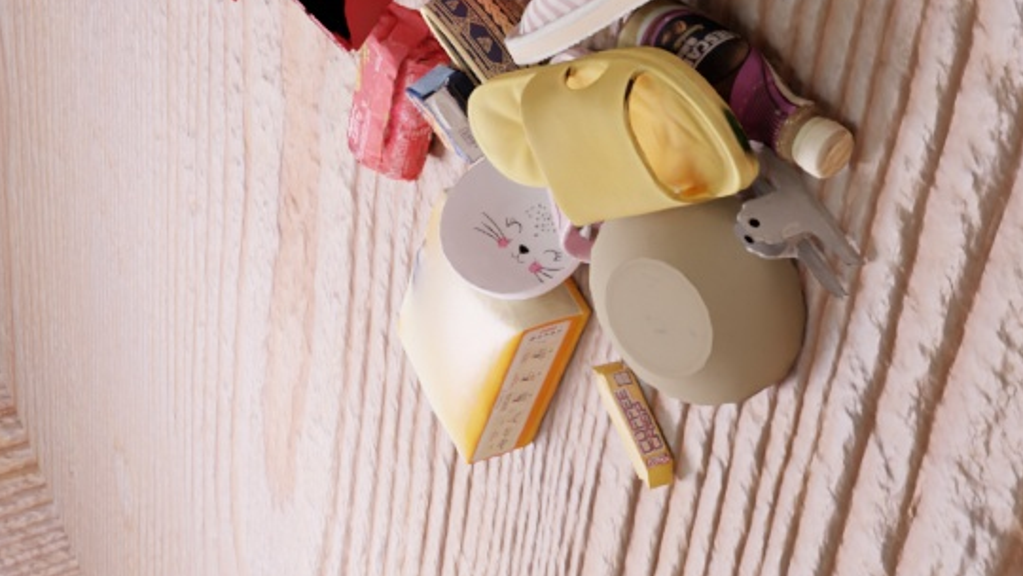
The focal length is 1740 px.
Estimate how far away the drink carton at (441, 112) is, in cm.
134.8
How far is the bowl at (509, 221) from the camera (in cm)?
129.2
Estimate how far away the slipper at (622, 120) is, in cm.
108.8
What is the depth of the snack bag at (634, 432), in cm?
125.5
